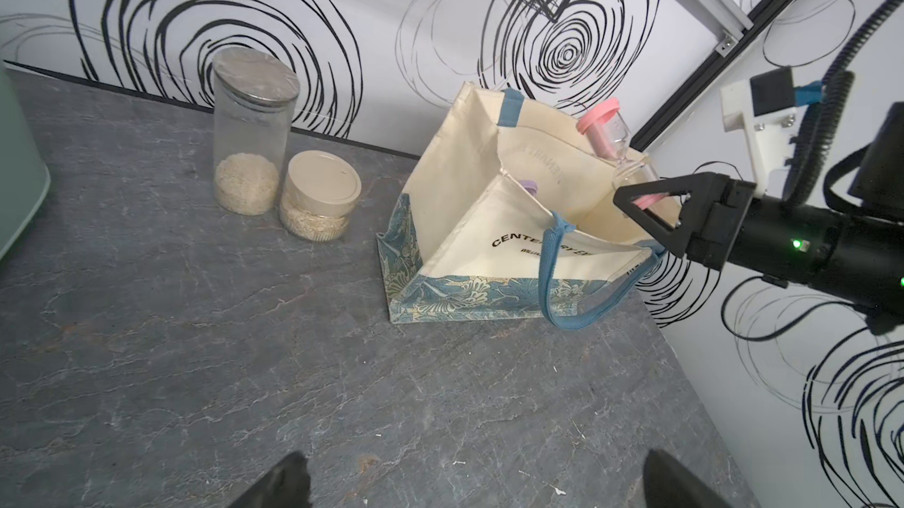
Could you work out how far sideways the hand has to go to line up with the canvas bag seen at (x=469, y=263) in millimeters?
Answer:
left by 6 mm
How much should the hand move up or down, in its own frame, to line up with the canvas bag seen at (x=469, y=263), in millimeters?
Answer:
down by 97 mm
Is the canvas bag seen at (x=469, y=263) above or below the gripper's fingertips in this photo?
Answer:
above
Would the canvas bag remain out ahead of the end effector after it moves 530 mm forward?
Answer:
no
